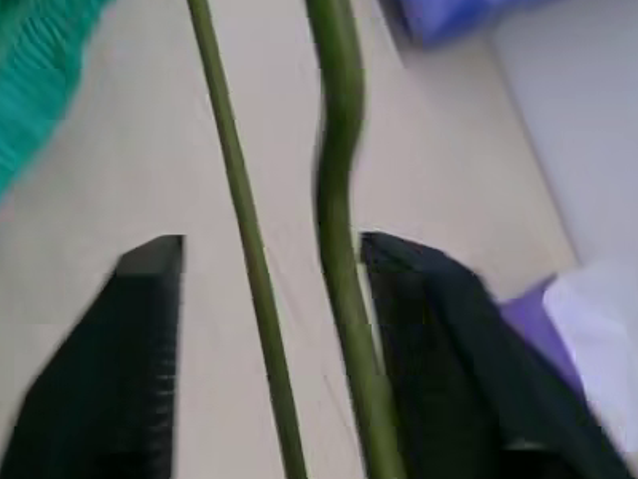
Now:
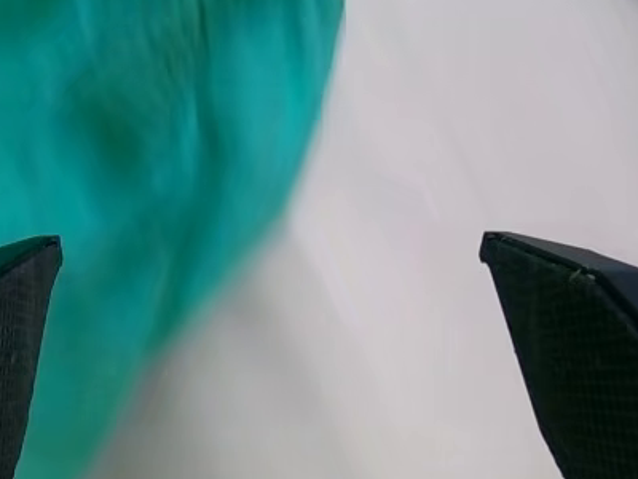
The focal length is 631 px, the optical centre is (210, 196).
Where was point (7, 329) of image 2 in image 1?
on the gripper
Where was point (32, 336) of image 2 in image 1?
on the gripper
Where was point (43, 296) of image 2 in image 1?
on the gripper
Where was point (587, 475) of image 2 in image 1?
on the gripper
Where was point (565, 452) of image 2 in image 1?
on the gripper
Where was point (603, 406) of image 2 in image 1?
on the gripper
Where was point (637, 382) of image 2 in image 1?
on the gripper
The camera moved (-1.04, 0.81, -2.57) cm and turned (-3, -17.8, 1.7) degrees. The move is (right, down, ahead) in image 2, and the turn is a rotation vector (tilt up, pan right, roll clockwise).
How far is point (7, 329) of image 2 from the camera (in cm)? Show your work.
In image 1: it moves with the camera, so can't triangulate
Depth ~ 8.0 cm
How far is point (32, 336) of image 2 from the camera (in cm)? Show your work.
In image 1: it moves with the camera, so can't triangulate
Depth ~ 9.1 cm
